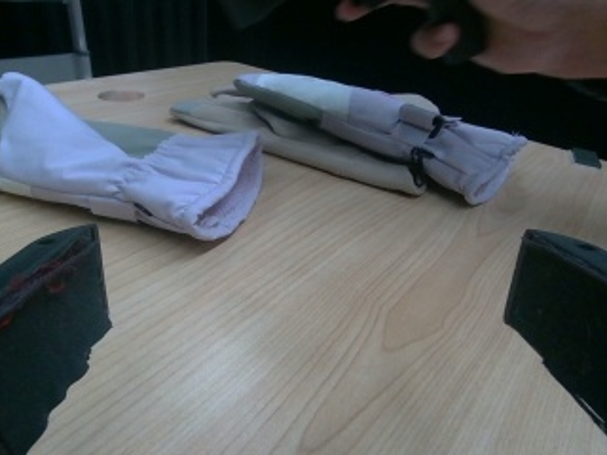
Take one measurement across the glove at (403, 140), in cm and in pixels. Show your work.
Real span: about 22.8 cm
Edge pixels: (238, 88), (507, 174)
Span in pixels = sqrt((507 - 238)^2 + (174 - 88)^2) = 282 px
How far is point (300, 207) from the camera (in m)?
0.269
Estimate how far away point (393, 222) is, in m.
0.261
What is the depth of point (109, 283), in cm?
19.1
